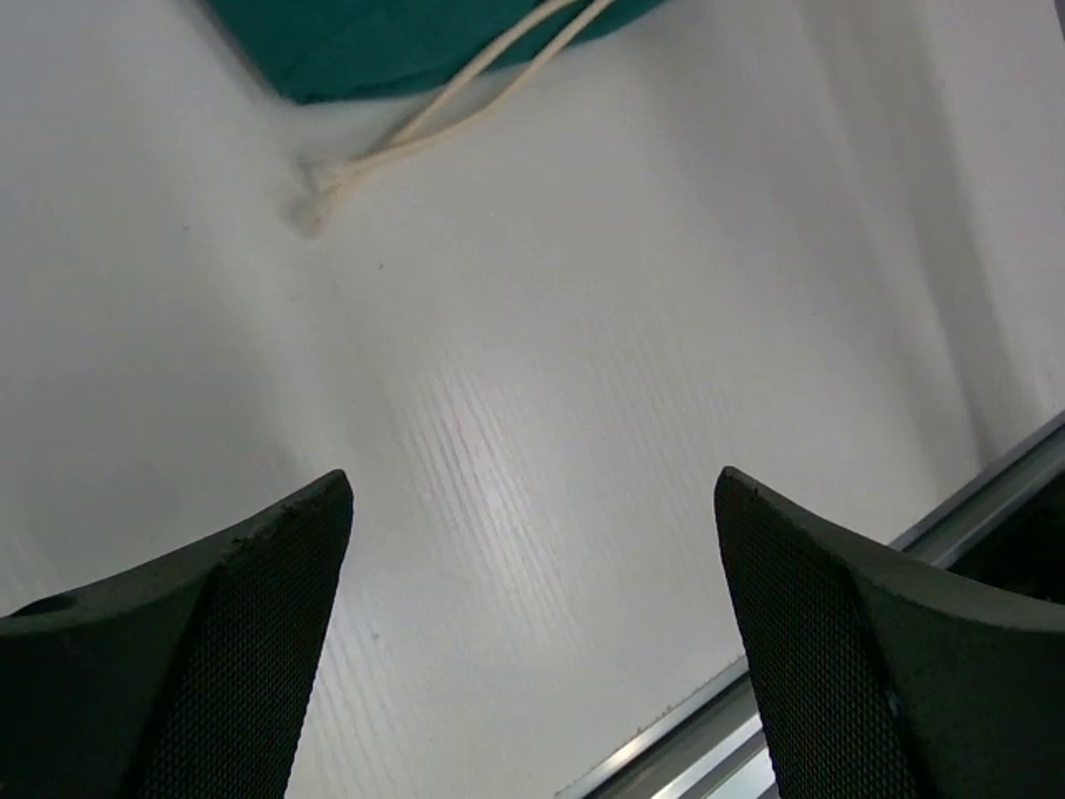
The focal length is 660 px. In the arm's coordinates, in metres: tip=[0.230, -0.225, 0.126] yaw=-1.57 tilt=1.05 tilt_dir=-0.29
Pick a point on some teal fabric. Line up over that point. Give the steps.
Teal fabric: at (323, 50)
Going straight down, the gripper lands at: (389, 476)
Gap right in the picture: about -0.032 m
Gap up in the picture: about 0.160 m
Picture right, in the arm's axes = (cos(yaw), sin(yaw)) = (cos(-1.57), sin(-1.57)) = (0.001, -1.000)
Picture up, in the arm's axes = (-sin(yaw), cos(yaw)) = (1.000, 0.001)
Move = gap right * picture right + gap up * picture up = -0.032 * (0.001, -1.000) + 0.160 * (1.000, 0.001) = (0.160, 0.032) m
Target = tip + move = (0.230, -0.225) + (0.160, 0.032) = (0.390, -0.193) m
Distance to move = sqrt(0.160^2 + 0.032^2) = 0.163 m
Lined up to begin with (within 0.02 m)? 0.163 >= 0.02, so no
